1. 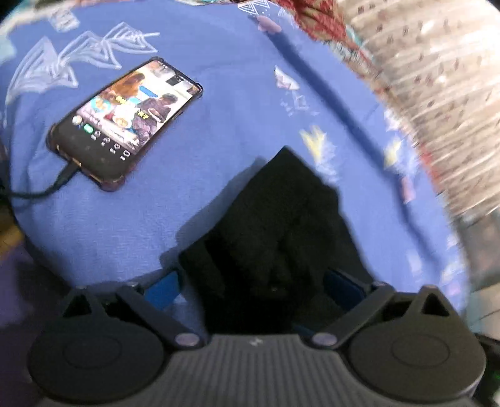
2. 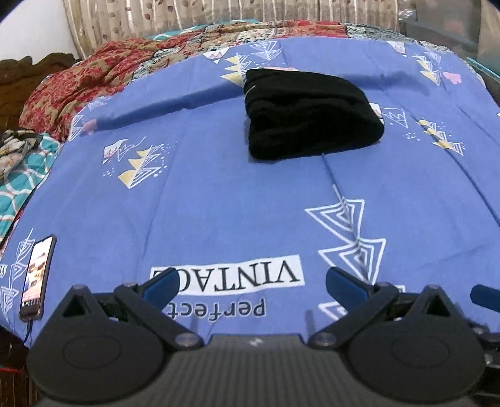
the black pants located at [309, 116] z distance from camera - 12.2 in
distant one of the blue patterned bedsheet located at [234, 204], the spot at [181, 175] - the spot at [181, 175]
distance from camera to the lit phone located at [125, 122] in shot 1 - 5.7 in
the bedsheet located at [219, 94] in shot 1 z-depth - 9.2 in
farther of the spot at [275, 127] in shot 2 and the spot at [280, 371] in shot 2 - the spot at [275, 127] in shot 2
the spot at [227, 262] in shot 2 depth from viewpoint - 9.6 in
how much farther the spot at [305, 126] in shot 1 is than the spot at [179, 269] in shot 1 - 8.3 in
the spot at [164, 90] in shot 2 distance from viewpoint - 20.8 in
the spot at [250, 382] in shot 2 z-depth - 1.8 in
